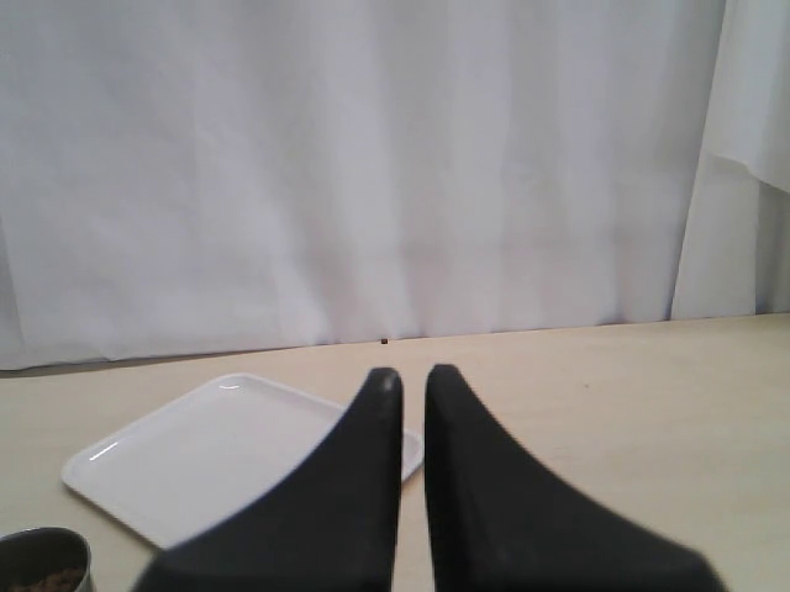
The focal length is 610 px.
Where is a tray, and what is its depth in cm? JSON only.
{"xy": [211, 450], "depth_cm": 51.5}
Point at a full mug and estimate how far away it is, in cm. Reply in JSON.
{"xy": [43, 566], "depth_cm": 35.6}
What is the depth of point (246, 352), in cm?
69.1
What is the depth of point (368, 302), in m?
0.69
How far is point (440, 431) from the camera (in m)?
0.09
